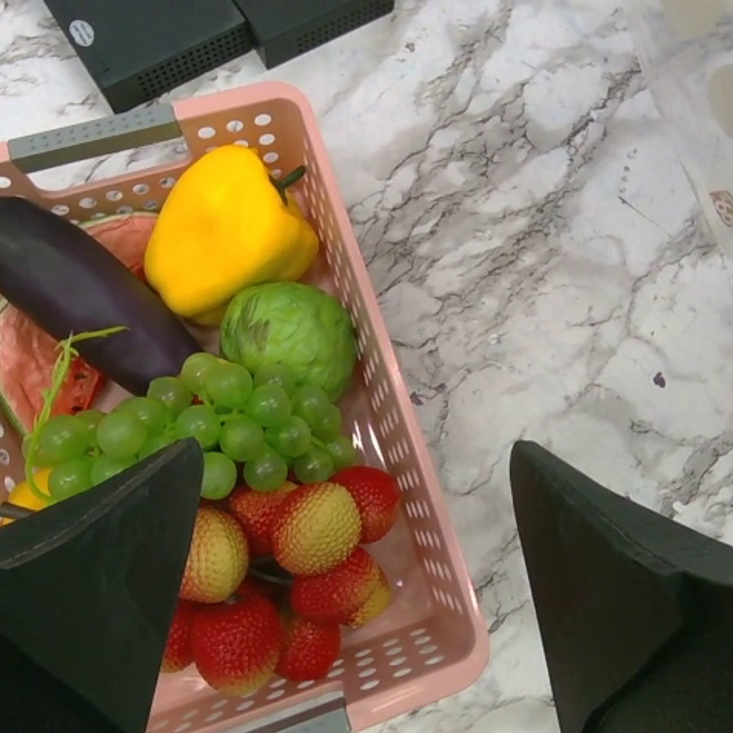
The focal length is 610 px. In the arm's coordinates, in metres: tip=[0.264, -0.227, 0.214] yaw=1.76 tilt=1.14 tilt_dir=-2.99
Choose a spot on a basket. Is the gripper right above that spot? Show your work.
Basket: at (413, 658)
Where the gripper would land: (348, 488)
Gap right in the picture ≈ 0.030 m
Gap up in the picture ≈ -0.072 m
Picture right, in the arm's axes = (cos(yaw), sin(yaw)) = (cos(1.76), sin(1.76)) = (-0.188, 0.982)
Picture up, in the arm's axes = (-sin(yaw), cos(yaw)) = (-0.982, -0.188)
Move = gap right * picture right + gap up * picture up = 0.030 * (-0.188, 0.982) + (-0.072) * (-0.982, -0.188) = (0.065, 0.043) m
Target = tip + move = (0.264, -0.227) + (0.065, 0.043) = (0.329, -0.184) m
Distance to move = sqrt(0.065^2 + 0.043^2) = 0.078 m
Lined up (within 0.02 m)? 0.078 >= 0.02, so no
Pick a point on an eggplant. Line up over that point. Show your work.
Eggplant: at (36, 257)
Where the gripper would land: (348, 488)
Gap right in the picture ≈ -0.146 m
Gap up in the picture ≈ 0.105 m
Picture right, in the arm's axes = (cos(yaw), sin(yaw)) = (cos(1.76), sin(1.76)) = (-0.188, 0.982)
Picture up, in the arm's axes = (-sin(yaw), cos(yaw)) = (-0.982, -0.188)
Move = gap right * picture right + gap up * picture up = -0.146 * (-0.188, 0.982) + 0.105 * (-0.982, -0.188) = (-0.076, -0.163) m
Target = tip + move = (0.264, -0.227) + (-0.076, -0.163) = (0.188, -0.390) m
Distance to move = sqrt((-0.076)^2 + (-0.163)^2) = 0.180 m
Lined up before the move (within 0.02 m)? 0.180 >= 0.02, so no
